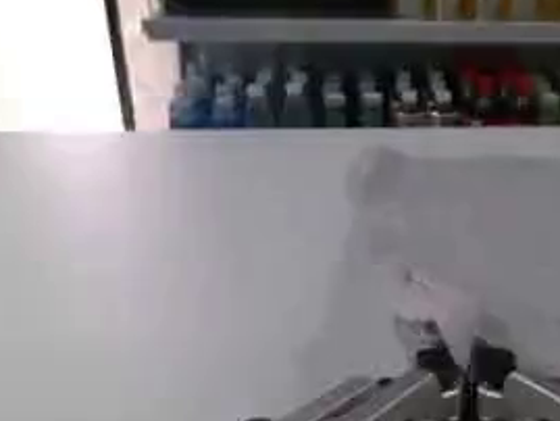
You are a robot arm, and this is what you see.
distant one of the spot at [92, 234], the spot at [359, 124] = The spot at [359, 124]
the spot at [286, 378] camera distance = 31 cm
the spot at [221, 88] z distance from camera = 140 cm
